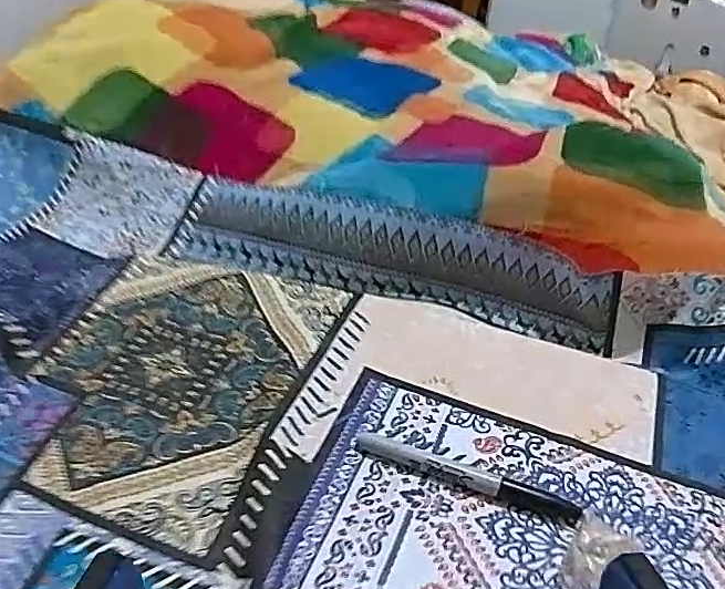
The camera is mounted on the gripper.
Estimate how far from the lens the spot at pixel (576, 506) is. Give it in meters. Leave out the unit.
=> 0.355
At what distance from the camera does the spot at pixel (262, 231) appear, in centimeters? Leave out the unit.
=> 61.9
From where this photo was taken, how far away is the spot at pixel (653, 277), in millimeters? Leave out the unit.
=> 515
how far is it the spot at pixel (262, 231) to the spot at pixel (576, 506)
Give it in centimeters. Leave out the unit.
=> 38.1
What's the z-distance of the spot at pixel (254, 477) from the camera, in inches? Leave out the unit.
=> 13.8
